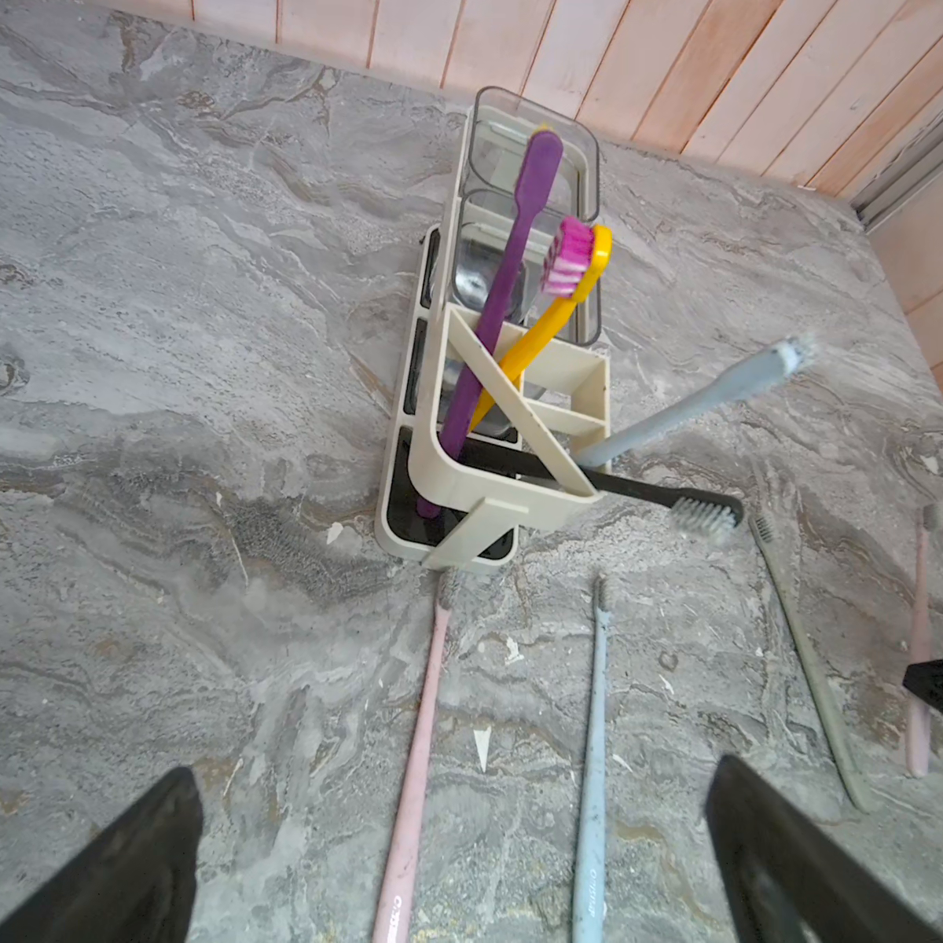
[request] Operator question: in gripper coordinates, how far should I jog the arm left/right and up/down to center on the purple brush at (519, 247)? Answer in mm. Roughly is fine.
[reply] 25 millimeters to the right, 72 millimeters up.
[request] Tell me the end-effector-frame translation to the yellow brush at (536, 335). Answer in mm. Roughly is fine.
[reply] 30 millimeters to the right, 46 millimeters up, 133 millimeters forward.
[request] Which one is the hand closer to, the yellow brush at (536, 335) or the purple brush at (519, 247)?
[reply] The yellow brush.
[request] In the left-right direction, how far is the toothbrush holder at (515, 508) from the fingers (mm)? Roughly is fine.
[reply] 25 millimeters to the right.
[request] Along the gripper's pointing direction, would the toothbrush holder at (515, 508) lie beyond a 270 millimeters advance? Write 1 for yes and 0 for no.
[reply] 0
